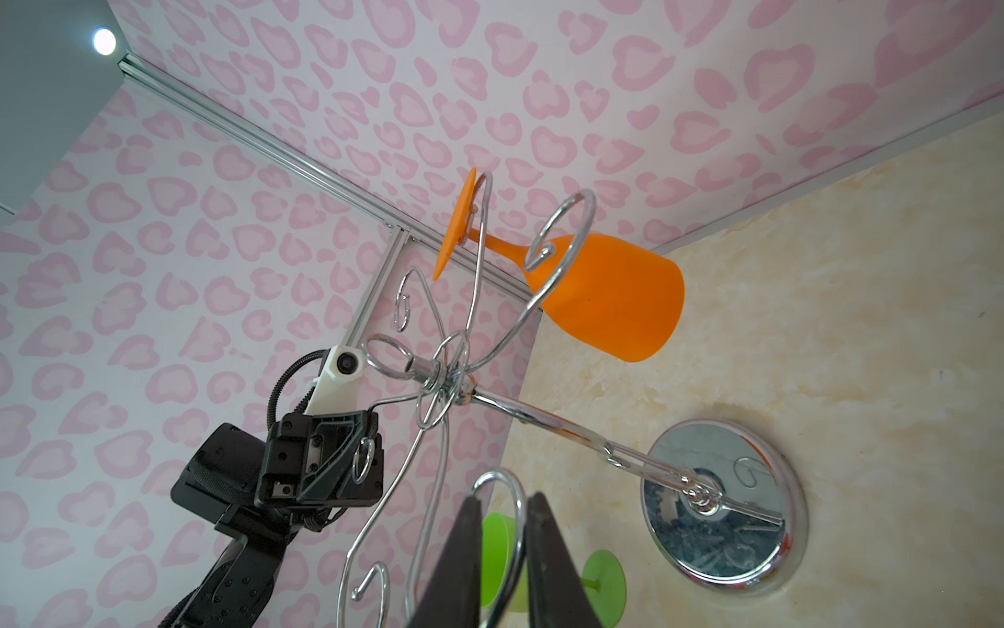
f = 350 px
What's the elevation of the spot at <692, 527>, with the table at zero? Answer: about 21 mm
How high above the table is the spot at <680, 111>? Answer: about 156 mm
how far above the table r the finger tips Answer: about 329 mm
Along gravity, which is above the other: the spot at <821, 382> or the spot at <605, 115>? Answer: the spot at <605, 115>
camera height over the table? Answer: about 380 mm
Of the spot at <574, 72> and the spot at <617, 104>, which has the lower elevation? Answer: the spot at <617, 104>
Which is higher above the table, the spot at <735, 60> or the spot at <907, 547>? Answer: the spot at <735, 60>
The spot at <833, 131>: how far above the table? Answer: about 28 mm
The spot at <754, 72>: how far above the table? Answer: about 138 mm
